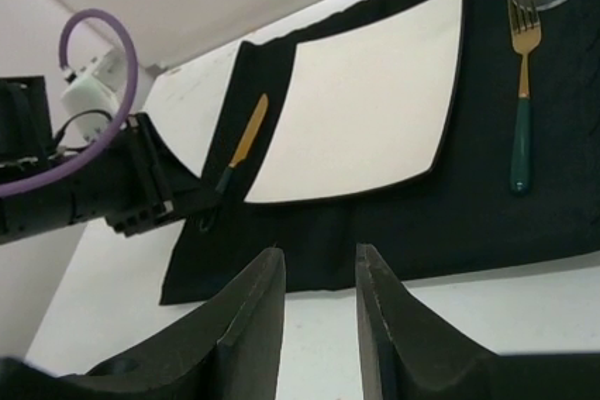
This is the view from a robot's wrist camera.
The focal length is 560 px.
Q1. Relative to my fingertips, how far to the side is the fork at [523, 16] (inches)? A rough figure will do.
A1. 6 in to the right or so.

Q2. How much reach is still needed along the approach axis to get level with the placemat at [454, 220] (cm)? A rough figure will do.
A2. 16 cm.

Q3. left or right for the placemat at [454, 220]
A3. Confirmed: right.

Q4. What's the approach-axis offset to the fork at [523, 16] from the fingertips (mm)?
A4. Looks like 326 mm.

